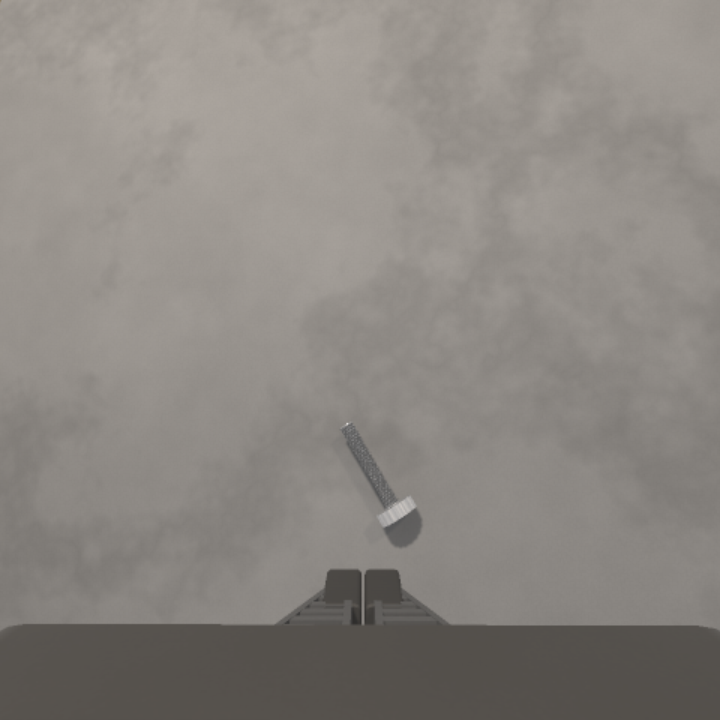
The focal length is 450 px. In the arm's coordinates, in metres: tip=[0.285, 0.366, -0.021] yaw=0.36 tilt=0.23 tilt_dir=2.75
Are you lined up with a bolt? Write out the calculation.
Bolt: at (392, 503)
Going straight down, the gripper lands at: (382, 555)
Error right in the picture ~ 0.005 m
Error up in the picture ~ 0.021 m
Picture right, in the arm's axes = (cos(yaw), sin(yaw)) = (cos(0.36), sin(0.36)) = (0.936, 0.352)
Picture up, in the arm's axes = (-sin(yaw), cos(yaw)) = (-0.352, 0.936)
Move = error right * picture right + error up * picture up = 0.005 * (0.936, 0.352) + 0.021 * (-0.352, 0.936) = (-0.003, 0.021) m
Target = tip + move = (0.285, 0.366) + (-0.003, 0.021) = (0.282, 0.387) m
Distance to move = sqrt((-0.003)**2 + 0.021**2) = 0.021 m
Lined up (within 0.02 m)? 0.021 >= 0.02, so no
